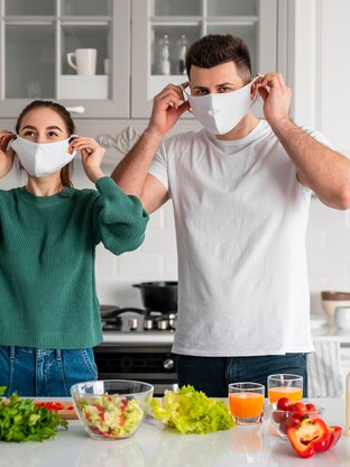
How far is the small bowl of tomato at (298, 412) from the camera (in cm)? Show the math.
Endpoints: (277, 435), (321, 407)
Real span ~ 9.4 cm
Apparent span = sqrt((321 - 277)**2 + (435 - 407)**2) = 52 px
Focal length ~ 900 px
Depth = focal length * real span / apparent span = 900 * 9.4 / 52 = 162.7 cm
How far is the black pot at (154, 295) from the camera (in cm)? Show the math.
Endpoints: (132, 285), (177, 285)
Real span ~ 18.1 cm
Apparent span = 177 - 132 = 45 px
Depth = focal length * real span / apparent span = 900 * 18.1 / 45 = 362.0 cm
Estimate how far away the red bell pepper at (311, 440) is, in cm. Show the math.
Endpoints: (286, 433), (342, 433)
Real span ~ 9.8 cm
Apparent span = 342 - 286 = 56 px
Depth = focal length * real span / apparent span = 900 * 9.8 / 56 = 157.5 cm
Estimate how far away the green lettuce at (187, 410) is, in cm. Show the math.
Endpoints: (156, 398), (227, 429)
Real span ~ 15.2 cm
Apparent span = sqrt((227 - 156)**2 + (429 - 398)**2) = 77 px
Depth = focal length * real span / apparent span = 900 * 15.2 / 77 = 177.7 cm
